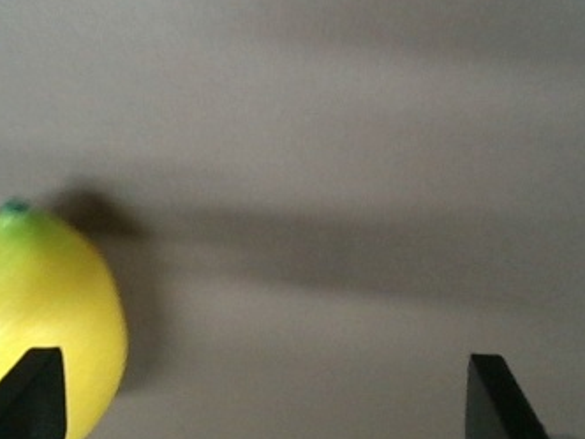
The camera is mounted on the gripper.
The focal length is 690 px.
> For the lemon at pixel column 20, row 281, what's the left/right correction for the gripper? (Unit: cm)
8.1cm to the left or so.
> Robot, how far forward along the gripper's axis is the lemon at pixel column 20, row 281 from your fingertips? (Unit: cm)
5.0cm ahead.
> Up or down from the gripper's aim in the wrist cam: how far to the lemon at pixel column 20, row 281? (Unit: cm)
Shift 1.0cm up to line up.
